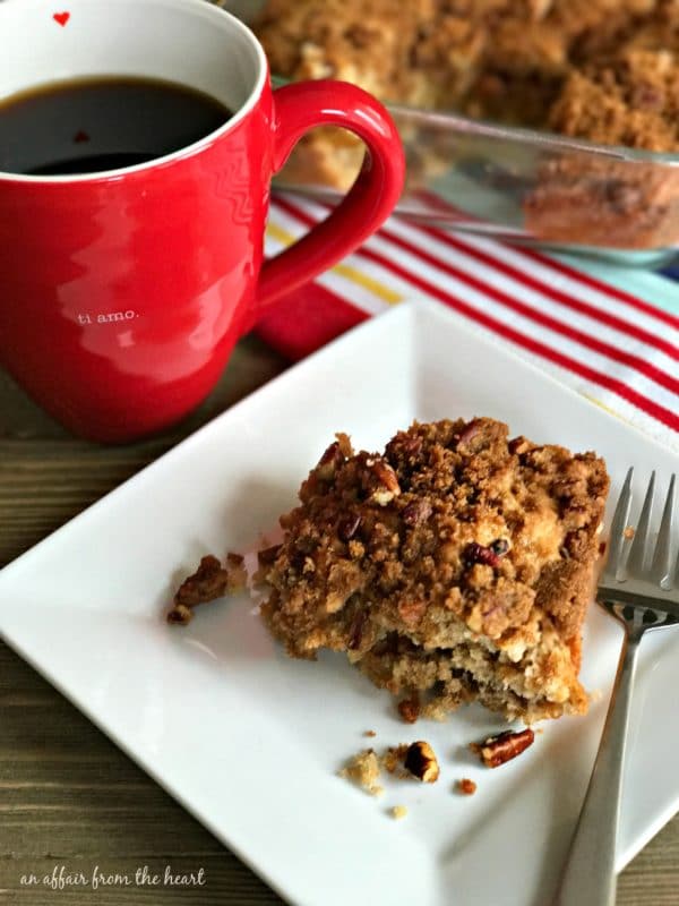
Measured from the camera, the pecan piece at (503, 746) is 46 cm away.
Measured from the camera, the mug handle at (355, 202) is 54 cm away.
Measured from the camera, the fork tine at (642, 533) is 50 cm away.
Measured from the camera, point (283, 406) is 55 cm away.
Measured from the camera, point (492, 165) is 63 cm away.
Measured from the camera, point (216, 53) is 51 cm away.
